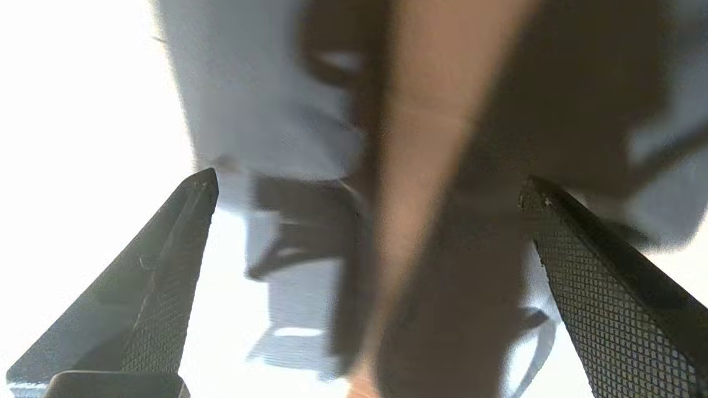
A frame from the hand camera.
How far off is the spot at pixel (155, 76) from whoever took this picture?
A) 18.1 cm B) 8.3 cm C) 39.7 cm
A
The spot at pixel (351, 135) is how far from the camera?
A) 28.6 cm B) 17.4 cm
B
From this vantage point, how far off is the spot at pixel (172, 32)?
A) 17.4 cm B) 9.1 cm
A
The spot at pixel (215, 132) — depth?
A) 18.5 cm B) 63.5 cm C) 34.3 cm D) 9.9 cm
A
Guess how far the spot at pixel (293, 25) is from the lens.
A) 16.5 cm B) 4.5 cm C) 31.6 cm D) 8.6 cm
A
